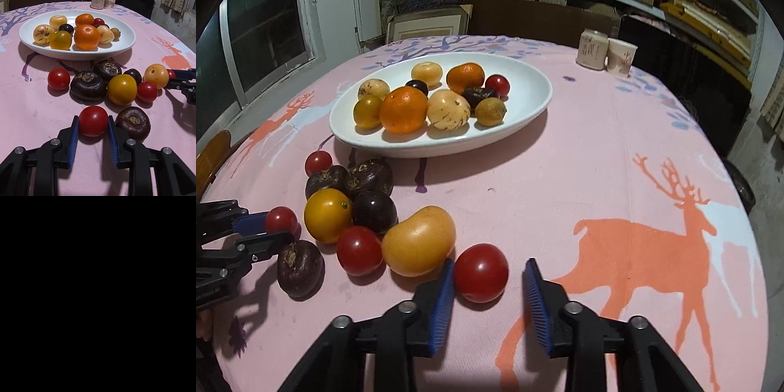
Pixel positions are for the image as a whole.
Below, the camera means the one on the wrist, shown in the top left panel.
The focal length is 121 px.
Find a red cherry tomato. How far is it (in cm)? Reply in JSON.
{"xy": [93, 121], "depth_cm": 10.4}
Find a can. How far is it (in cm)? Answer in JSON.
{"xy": [98, 0], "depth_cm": 46.2}
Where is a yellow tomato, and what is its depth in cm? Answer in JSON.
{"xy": [122, 89], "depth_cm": 13.1}
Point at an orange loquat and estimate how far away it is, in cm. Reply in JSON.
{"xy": [156, 76], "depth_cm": 16.3}
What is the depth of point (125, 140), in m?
0.079
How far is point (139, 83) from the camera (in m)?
0.159
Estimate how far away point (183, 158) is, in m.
0.106
